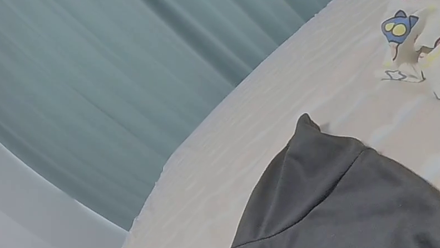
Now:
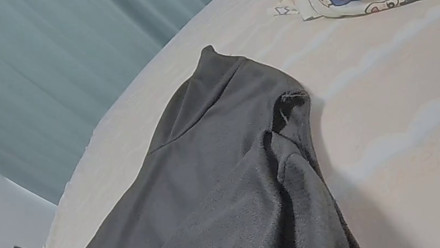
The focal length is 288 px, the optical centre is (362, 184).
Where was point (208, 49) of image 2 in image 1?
[306, 121]
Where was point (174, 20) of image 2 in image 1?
[243, 58]
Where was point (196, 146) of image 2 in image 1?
out of view
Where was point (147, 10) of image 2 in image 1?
[218, 49]
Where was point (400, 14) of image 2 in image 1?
out of view
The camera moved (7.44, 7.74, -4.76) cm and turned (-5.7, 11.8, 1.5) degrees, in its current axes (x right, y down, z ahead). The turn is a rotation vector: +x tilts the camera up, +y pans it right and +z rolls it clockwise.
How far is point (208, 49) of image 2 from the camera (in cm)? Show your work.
Same point in image 1: (306, 121)
Lens distortion: too large to triangulate
Depth by eye ≈ 32.1 cm
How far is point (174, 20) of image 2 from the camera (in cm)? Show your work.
Same point in image 1: (243, 58)
Lens distortion: too large to triangulate
Depth by eye ≈ 117.1 cm
